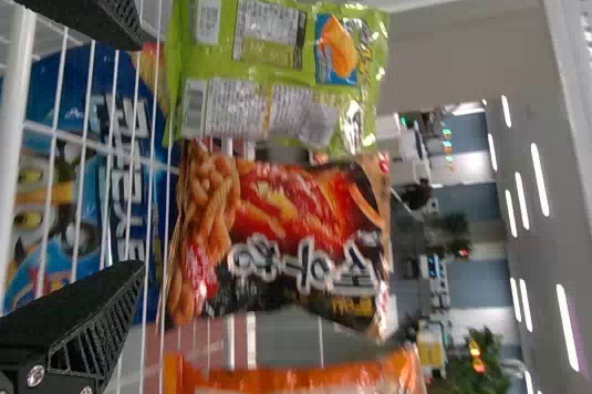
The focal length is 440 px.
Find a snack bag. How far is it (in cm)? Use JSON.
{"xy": [263, 66], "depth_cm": 39.4}
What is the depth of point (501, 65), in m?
1.827
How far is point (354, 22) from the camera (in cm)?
42.9
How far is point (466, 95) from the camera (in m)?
2.107
